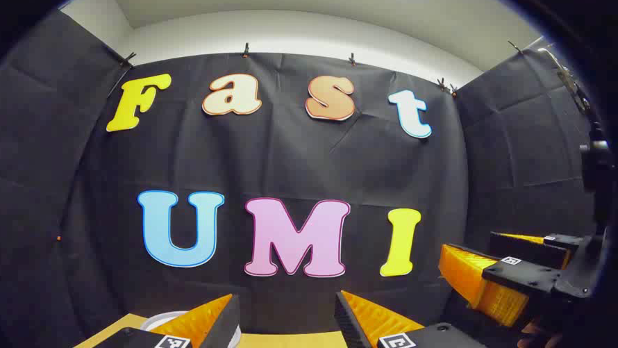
**Question:** Of the point at (298, 145) and the point at (230, 326), which sits deeper in the scene?
**Answer:** The point at (298, 145)

**Question:** Give me the range from the camera to the point at (462, 136). I need it in centimetres. Roughly is fine.
**Answer:** Approximately 93 centimetres

**Question:** what is distance of the point at (436, 193) to the camera
I need it in centimetres. Roughly is fine.
**Answer:** Approximately 81 centimetres

**Question:** What's the distance to the point at (129, 226) from the camera position? I need it in centimetres. Roughly is fine.
**Answer:** Approximately 60 centimetres

**Question:** Estimate the camera's range to the point at (417, 305). I need it in centimetres. Roughly is fine.
**Answer:** Approximately 68 centimetres

**Question:** What is the distance between the camera and the point at (428, 274)? I need it in centimetres. Roughly is fine.
**Answer:** Approximately 71 centimetres

**Question:** Between the point at (462, 136) and the point at (436, 193), how far is it? I need it in centimetres. Roughly is fine.
**Answer:** Approximately 43 centimetres

**Question:** For the log: distance between the point at (230, 326) and the point at (417, 305)? I need it in centimetres. Roughly is fine.
**Answer:** Approximately 91 centimetres

